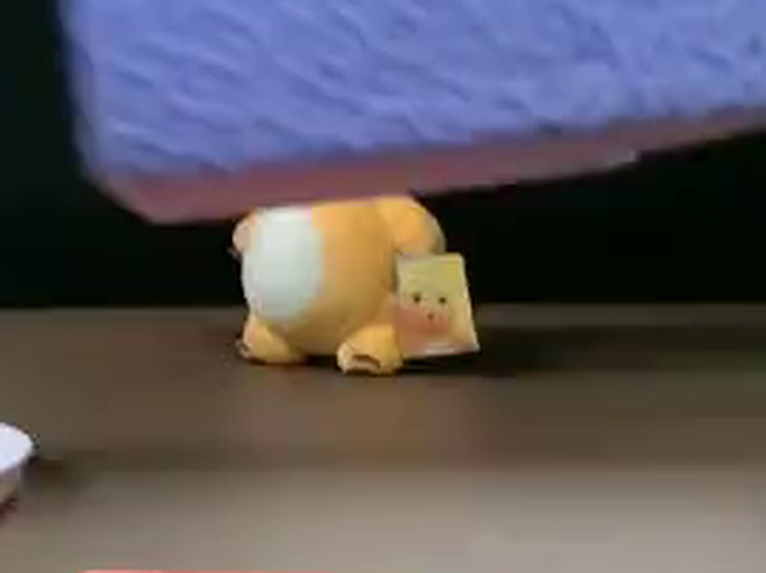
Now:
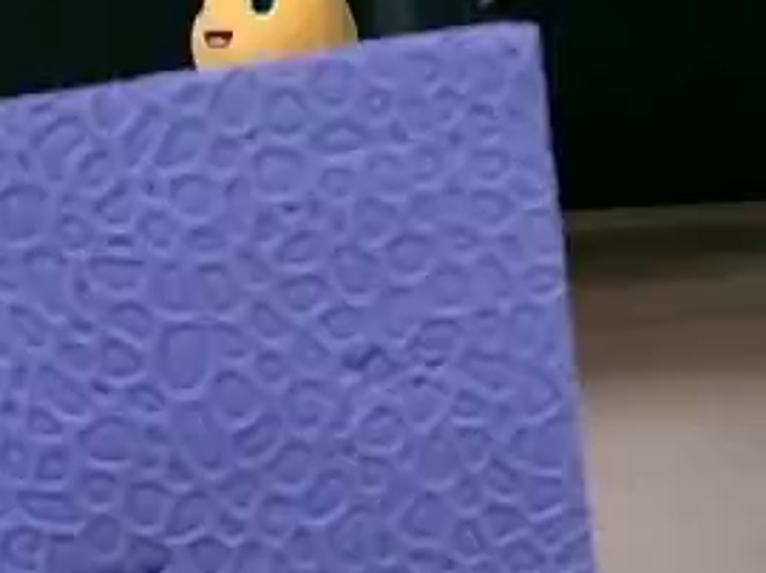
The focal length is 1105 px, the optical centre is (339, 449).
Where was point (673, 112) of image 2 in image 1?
[708, 213]
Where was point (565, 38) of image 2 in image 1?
hidden
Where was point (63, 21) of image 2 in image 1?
hidden
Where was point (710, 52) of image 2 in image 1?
[745, 158]
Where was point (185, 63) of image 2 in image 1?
hidden
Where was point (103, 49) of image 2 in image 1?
hidden
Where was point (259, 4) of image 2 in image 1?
hidden
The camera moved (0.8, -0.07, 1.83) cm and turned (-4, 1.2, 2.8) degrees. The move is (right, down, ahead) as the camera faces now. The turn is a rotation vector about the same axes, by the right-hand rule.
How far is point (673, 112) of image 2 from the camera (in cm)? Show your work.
In image 1: (708, 213)
Lens distortion: small
Without the rotation = (708, 213) rotated by (4, -1.2, -2.8) degrees = (675, 115)
Shift in y = 115 - 112 = 3 px, too small to triangulate
Depth ≈ 126.4 cm
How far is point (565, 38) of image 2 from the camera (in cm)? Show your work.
In image 1: hidden, so can't triangulate
Depth ≈ 122.8 cm
